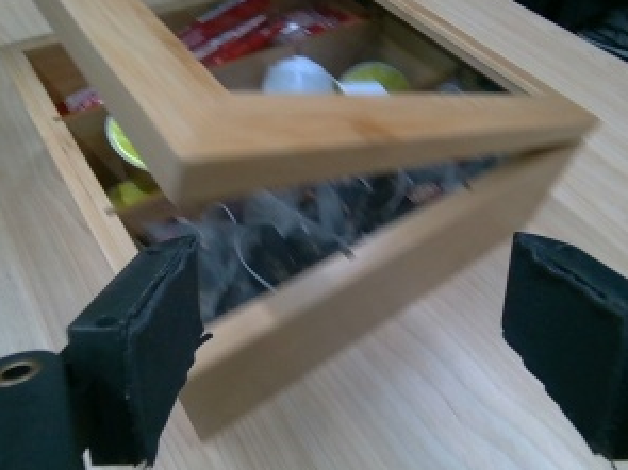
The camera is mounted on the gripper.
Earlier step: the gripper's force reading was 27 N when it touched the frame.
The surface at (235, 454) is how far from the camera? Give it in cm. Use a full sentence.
The distance from the camera to the surface at (235, 454) is 20.4 centimetres.

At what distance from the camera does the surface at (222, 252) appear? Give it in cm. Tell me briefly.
The surface at (222, 252) is at a depth of 19.4 centimetres.

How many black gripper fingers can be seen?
Two

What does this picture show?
It shows a robot gripper's black fingers in front of a partly open wooden box filled with small packaged items on a light wooden surface.

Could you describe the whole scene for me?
A wooden box with a framed, see-through lid sits on a pale wood-grain surface, with the lid partly raised. Inside are compartments holding red packets, round white and yellow-green items, and many small clear-wrapped things. Two black gripper fingers reach in from the left and right edges, and the picture is somewhat blurry.

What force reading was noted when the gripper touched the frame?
The force reading was 27 N.

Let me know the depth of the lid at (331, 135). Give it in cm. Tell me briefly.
The scene depth at the lid at (331, 135) is 13.5 centimetres.

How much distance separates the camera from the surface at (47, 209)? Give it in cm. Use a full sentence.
Looking through the camera, the surface at (47, 209) is about 27.8 centimetres away.

